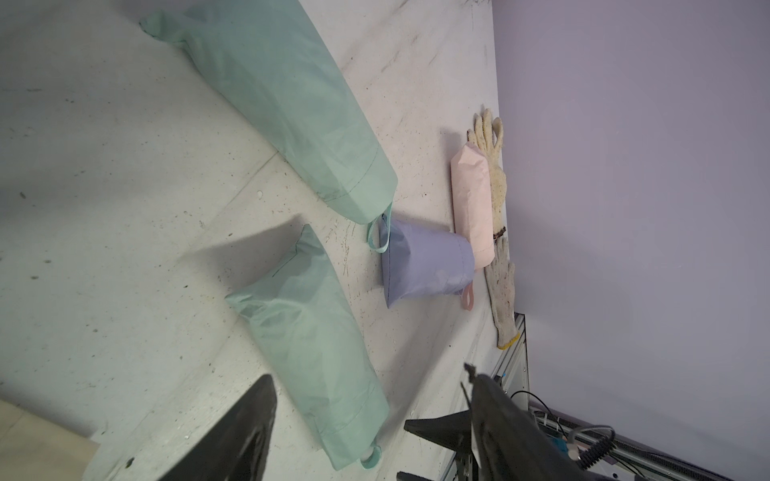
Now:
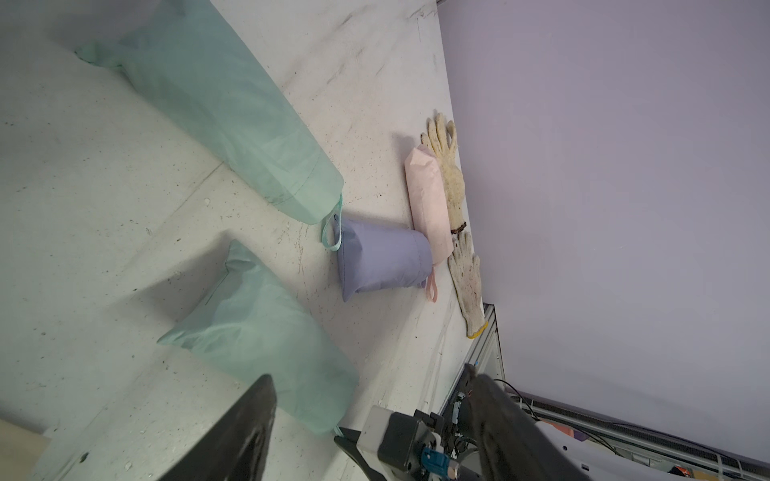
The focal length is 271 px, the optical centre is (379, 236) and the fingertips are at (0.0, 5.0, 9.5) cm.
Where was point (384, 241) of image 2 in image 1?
[430, 245]
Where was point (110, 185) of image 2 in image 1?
[167, 173]
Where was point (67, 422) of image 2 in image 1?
[114, 425]
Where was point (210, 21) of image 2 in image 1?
out of view
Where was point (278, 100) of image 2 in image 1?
[341, 87]
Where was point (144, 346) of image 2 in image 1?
[192, 346]
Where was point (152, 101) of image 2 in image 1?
[212, 82]
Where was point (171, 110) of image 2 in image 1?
[232, 93]
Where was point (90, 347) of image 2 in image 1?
[140, 346]
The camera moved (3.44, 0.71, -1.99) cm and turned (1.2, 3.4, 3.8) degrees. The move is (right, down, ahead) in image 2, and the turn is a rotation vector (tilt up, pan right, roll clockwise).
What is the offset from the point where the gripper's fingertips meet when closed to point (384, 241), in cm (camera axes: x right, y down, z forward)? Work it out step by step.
Match in image 1: (430, 245)
Lens distortion: small
Without the rotation = (430, 245) rotated by (-1.2, -3.4, -3.8) degrees = (414, 248)
Shift in x = 414 - 384 = 30 px
Pixels from centre = 414 - 379 = 35 px
Depth = (focal length * move right - pixels from centre * move ahead) / shift = (271 * 3.44 - 35 * (-1.99)) / 30 = (932.24 - (-69.65)) / 30 = 1001.89 / 30 = 33.4 cm
Right of the camera = (x - centre x) * depth / focal length = (384 - 379) * 33.4 / 271 = 0.6 cm
Down from the camera = (y - centre y) * depth / focal length = (241 - 236) * 33.4 / 271 = 0.6 cm
Offset = (right, down, depth) - fingertips = (0.6, 0.6, 33.4) - (0.0, 5.0, 9.5) = (0.6, -4.4, 23.9) cm
Between the fingers? no
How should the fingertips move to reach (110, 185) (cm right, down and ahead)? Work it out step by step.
Match in image 1: (167, 173)
Lens distortion: small
Without the rotation = (167, 173) rotated by (-1.2, -3.4, -3.8) degrees = (137, 191)
Shift in x = 137 - 110 = 27 px
Pixels from centre = 137 - 379 = -242 px
Depth = (focal length * move right - pixels from centre * move ahead) / shift = (271 * 3.44 - (-242) * (-1.99)) / 27 = (932.24 - 481.58) / 27 = 450.66 / 27 = 16.7 cm
Right of the camera = (x - centre x) * depth / focal length = (110 - 379) * 16.7 / 271 = -16.6 cm
Down from the camera = (y - centre y) * depth / focal length = (185 - 236) * 16.7 / 271 = -3.1 cm
Offset = (right, down, depth) - fingertips = (-16.6, -3.1, 16.7) - (0.0, 5.0, 9.5) = (-16.6, -8.1, 7.2) cm
Between the fingers? no
